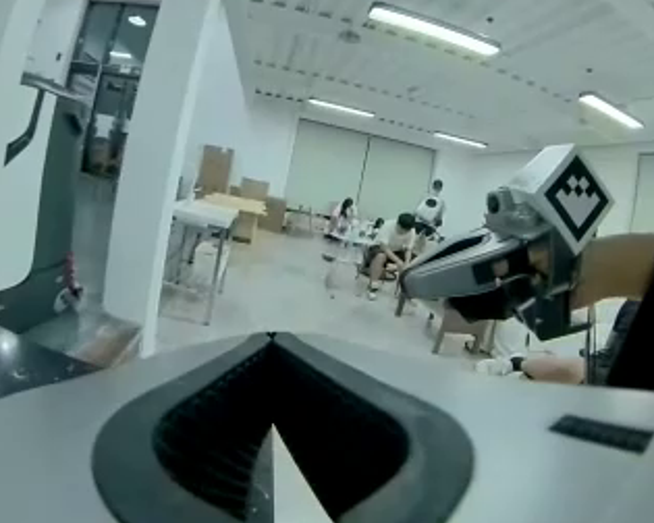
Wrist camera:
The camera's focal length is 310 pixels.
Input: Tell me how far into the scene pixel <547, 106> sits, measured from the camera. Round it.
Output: 3.61 meters
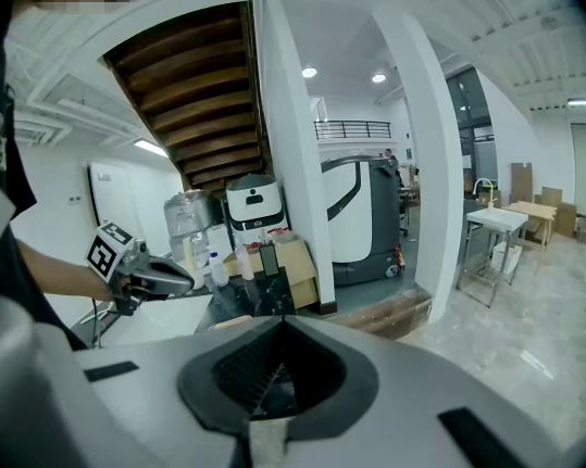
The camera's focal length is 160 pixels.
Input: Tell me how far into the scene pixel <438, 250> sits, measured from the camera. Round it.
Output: 0.94 meters
